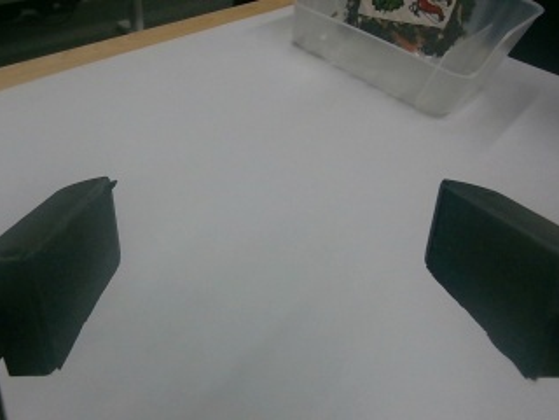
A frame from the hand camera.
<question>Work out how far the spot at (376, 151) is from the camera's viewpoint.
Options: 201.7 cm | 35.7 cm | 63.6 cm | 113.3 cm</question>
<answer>35.7 cm</answer>
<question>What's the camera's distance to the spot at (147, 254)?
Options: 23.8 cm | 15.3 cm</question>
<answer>23.8 cm</answer>
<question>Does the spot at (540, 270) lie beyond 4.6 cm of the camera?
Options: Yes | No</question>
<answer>Yes</answer>
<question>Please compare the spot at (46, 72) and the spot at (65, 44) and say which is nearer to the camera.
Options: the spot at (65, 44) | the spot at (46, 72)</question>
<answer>the spot at (46, 72)</answer>
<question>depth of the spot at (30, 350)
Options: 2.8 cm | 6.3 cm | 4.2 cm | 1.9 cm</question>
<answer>6.3 cm</answer>
